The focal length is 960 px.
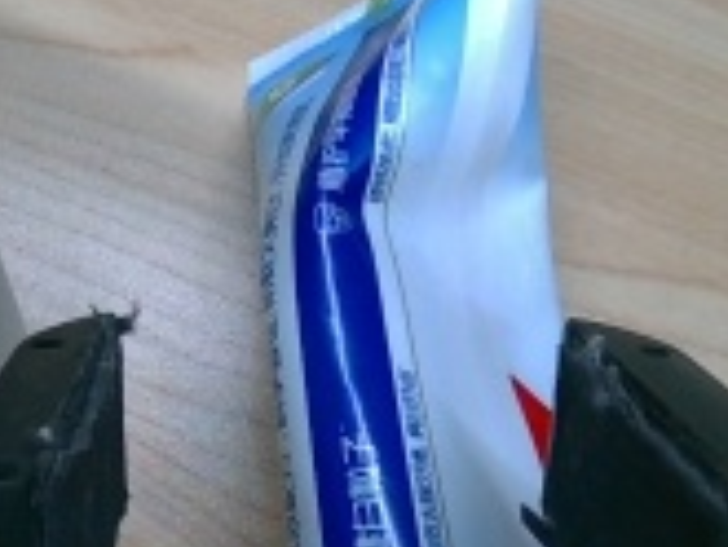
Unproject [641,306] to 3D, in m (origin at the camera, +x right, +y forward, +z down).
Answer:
(0.045, 0.164, 0.006)

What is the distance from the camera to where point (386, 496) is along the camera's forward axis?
10.6cm

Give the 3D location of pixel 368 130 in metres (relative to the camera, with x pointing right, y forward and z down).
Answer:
(0.000, 0.135, -0.019)

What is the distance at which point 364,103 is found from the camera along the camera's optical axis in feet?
0.453

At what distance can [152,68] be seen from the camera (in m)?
0.176

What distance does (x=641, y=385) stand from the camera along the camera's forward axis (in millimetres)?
89

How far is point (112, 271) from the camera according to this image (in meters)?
0.155

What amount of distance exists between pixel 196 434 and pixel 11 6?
92mm

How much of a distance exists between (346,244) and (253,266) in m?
0.038

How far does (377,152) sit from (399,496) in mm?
49

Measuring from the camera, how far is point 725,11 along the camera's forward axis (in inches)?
7.78

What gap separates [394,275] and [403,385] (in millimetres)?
16

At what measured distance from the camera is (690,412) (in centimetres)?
8.4

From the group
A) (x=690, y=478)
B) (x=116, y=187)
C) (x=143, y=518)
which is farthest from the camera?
(x=116, y=187)

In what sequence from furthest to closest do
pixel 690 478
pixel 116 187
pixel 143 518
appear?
1. pixel 116 187
2. pixel 143 518
3. pixel 690 478

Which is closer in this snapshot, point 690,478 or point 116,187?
point 690,478

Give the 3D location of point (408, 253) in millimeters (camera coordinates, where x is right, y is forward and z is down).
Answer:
(5, 126, -2)

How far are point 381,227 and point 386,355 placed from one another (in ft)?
0.063

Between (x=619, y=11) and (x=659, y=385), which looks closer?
(x=659, y=385)

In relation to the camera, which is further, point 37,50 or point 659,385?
point 37,50

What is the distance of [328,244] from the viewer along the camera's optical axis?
125mm

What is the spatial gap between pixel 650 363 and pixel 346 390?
3.6cm

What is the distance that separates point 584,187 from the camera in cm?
17.4
